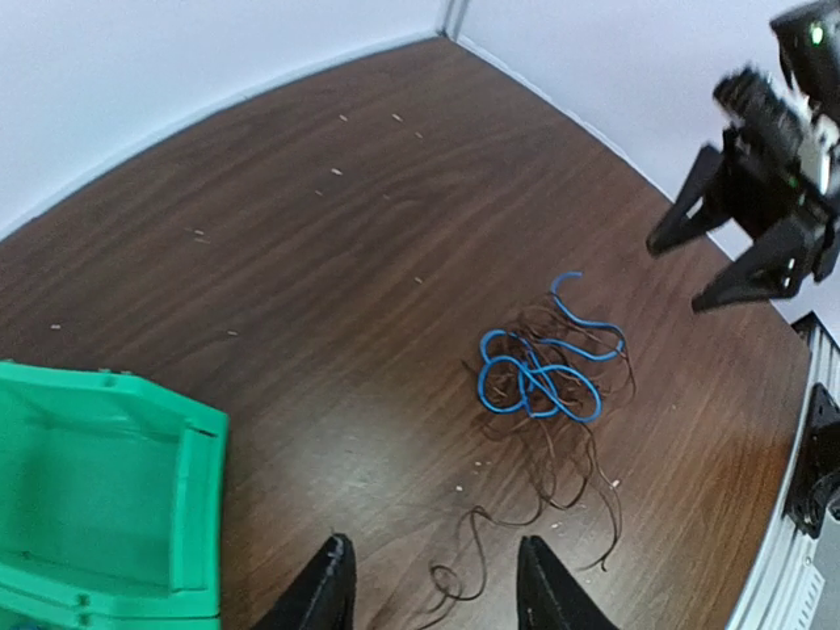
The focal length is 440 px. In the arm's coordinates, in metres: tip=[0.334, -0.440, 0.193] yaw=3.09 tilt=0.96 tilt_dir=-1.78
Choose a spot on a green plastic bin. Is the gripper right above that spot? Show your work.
Green plastic bin: pixel (112, 460)
Where the gripper would land: (370, 556)
Gap right in the picture ≈ -0.179 m
Gap up in the picture ≈ 0.039 m
Picture right, in the arm's axes = (cos(yaw), sin(yaw)) = (cos(3.09), sin(3.09)) = (-0.999, 0.052)
Picture up, in the arm's axes = (-sin(yaw), cos(yaw)) = (-0.052, -0.999)
Move = gap right · picture right + gap up · picture up = -0.179 · (-0.999, 0.052) + 0.039 · (-0.052, -0.999) = (0.177, -0.048) m
Goal = tip + move = (0.334, -0.440) + (0.177, -0.048) = (0.511, -0.488) m
Length of the move = √(0.177² + (-0.048)²) = 0.183 m
Lined up (within 0.02 m)? 0.183 ≥ 0.02, so no
